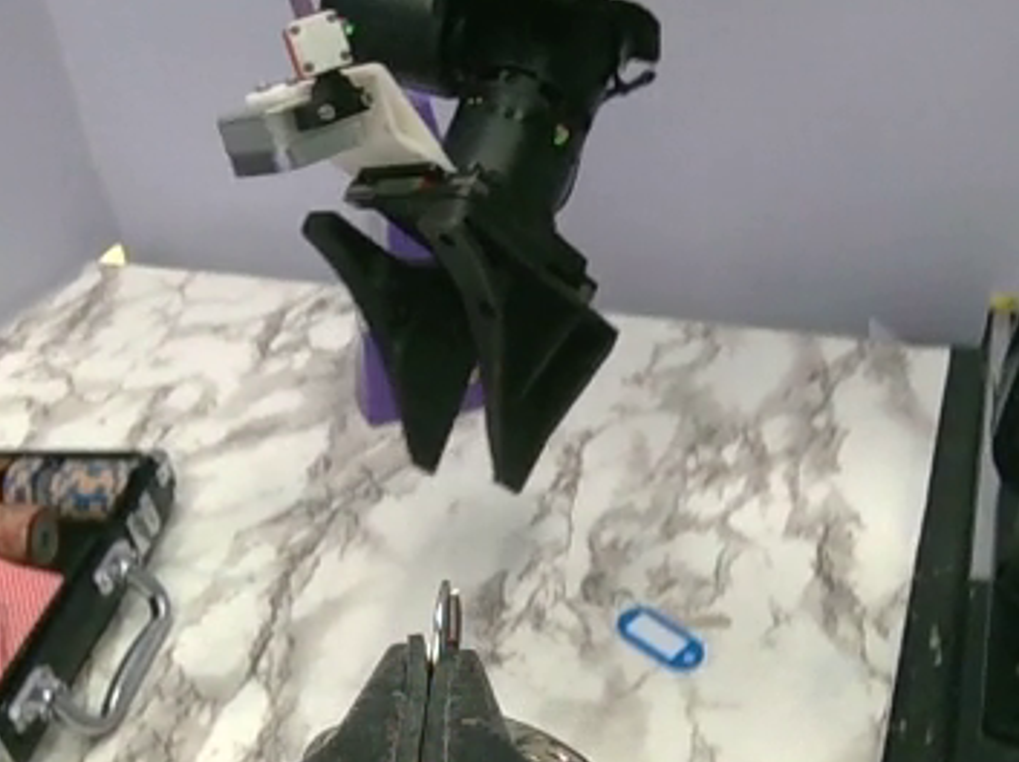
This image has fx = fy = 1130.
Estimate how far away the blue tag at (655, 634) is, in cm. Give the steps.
Physical size ≈ 4.6 cm
Endpoints: (624, 615), (700, 663)
Size in the image = √((700 − 624)² + (663 − 615)²) = 90 px
Distance from the camera = focal length × physical size ÷ size in the image = 1130 × 4.6 ÷ 90 = 57.8 cm
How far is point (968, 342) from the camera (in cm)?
80.9
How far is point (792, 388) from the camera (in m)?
0.737
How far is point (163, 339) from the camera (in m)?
0.870
